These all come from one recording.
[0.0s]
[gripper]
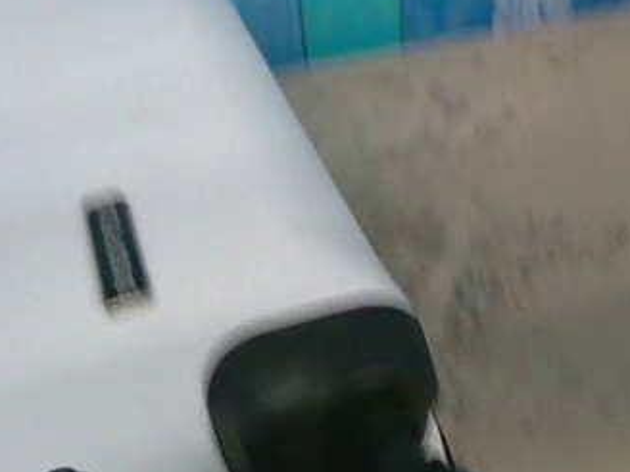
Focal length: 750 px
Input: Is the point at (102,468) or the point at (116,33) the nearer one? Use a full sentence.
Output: Comparing how far the point at (102,468) and the point at (116,33) are from the camera, the nearer is the point at (102,468).
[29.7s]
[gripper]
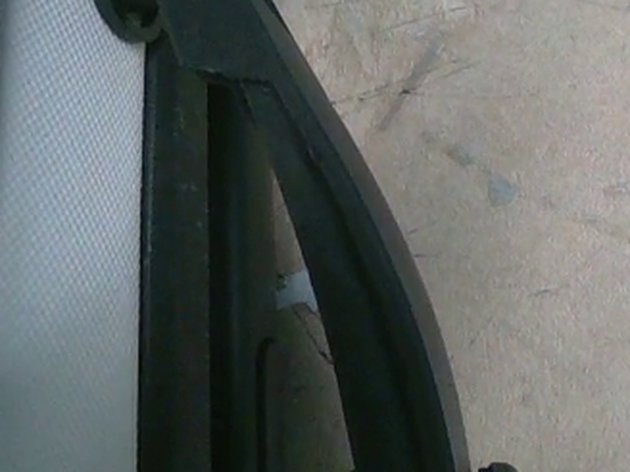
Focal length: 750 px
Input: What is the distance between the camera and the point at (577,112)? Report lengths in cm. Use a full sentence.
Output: Along the camera's viewing axis, the point at (577,112) is 14.7 centimeters out.
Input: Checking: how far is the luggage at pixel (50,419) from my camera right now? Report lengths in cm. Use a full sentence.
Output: The range from the camera to the luggage at pixel (50,419) is 9.9 centimeters.
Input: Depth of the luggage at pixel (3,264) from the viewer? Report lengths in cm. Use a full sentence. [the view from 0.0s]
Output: From the lens, the luggage at pixel (3,264) is about 26.2 centimeters away.
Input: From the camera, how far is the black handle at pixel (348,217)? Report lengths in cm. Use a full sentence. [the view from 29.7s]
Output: The range from the camera to the black handle at pixel (348,217) is 7.9 centimeters.
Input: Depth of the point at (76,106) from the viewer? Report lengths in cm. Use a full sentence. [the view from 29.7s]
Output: The point at (76,106) sits 11.0 centimeters from the camera.
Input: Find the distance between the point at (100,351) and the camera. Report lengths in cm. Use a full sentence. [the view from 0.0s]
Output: Looking through the camera, the point at (100,351) is about 23.8 centimeters away.
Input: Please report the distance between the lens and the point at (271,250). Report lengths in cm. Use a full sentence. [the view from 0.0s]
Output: The point at (271,250) appears at a camera distance of 26.4 centimeters.
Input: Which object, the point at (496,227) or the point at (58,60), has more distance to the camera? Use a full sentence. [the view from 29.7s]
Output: Checking the point at (496,227) against the point at (58,60), the farther from the camera turns out to be the point at (496,227).
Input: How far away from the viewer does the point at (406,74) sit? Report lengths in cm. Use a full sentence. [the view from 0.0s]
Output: Looking through the camera, the point at (406,74) is about 68.5 centimeters away.
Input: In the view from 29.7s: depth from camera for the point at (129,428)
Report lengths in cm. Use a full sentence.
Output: The image puts the point at (129,428) at a depth of 10.7 centimeters.
